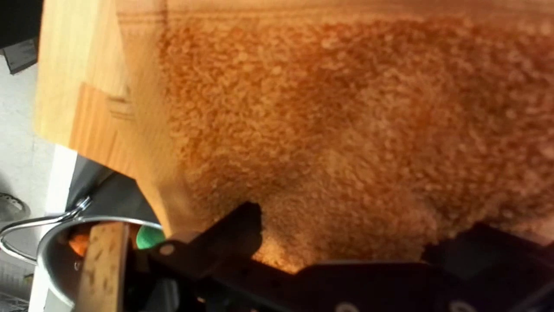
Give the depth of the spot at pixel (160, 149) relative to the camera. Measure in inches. Roughly 5.0 in.
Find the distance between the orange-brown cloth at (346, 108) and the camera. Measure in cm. The depth is 10.8 cm.
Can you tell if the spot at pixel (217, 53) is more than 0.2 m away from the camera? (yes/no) no
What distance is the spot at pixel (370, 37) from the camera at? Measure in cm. That's 9.7 cm.
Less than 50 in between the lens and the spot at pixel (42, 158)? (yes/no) yes
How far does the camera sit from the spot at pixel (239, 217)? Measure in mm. 121 mm from the camera.
